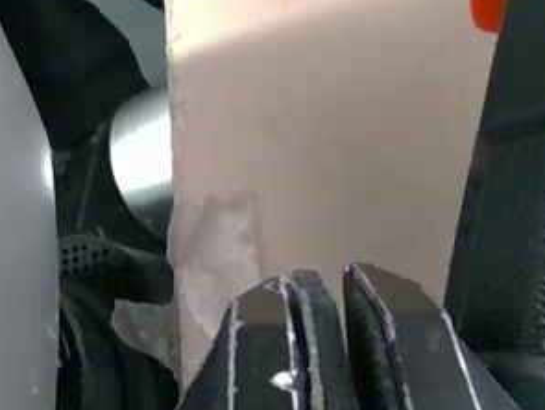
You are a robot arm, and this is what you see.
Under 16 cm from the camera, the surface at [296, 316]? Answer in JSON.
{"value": true}
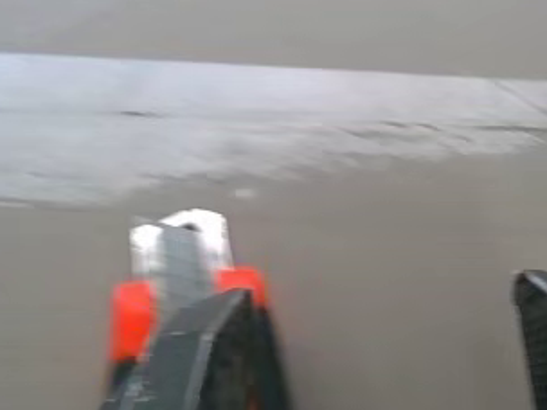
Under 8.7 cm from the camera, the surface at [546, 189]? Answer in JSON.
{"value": false}
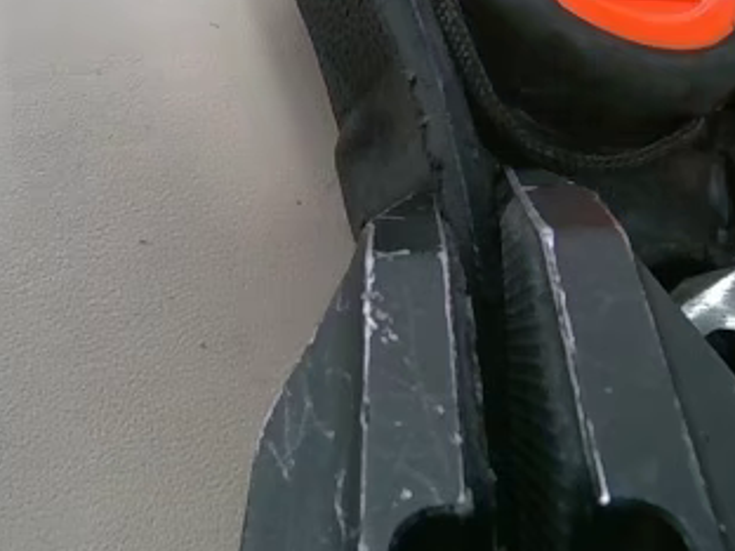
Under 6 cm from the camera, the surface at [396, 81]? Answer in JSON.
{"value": false}
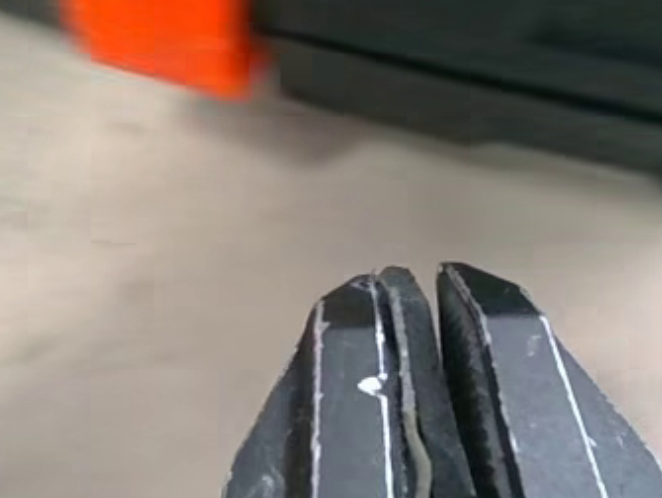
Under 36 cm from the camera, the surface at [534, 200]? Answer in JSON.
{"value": true}
